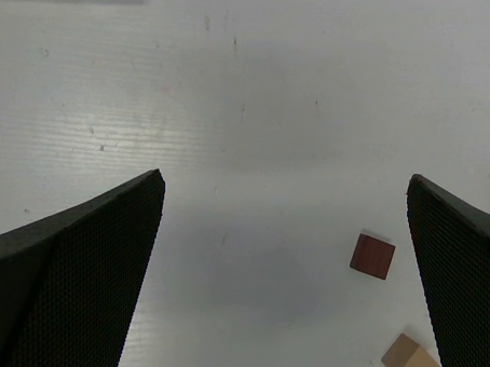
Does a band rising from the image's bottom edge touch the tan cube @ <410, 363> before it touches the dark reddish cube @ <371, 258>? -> yes
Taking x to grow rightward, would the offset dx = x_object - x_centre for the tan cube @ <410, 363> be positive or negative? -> positive
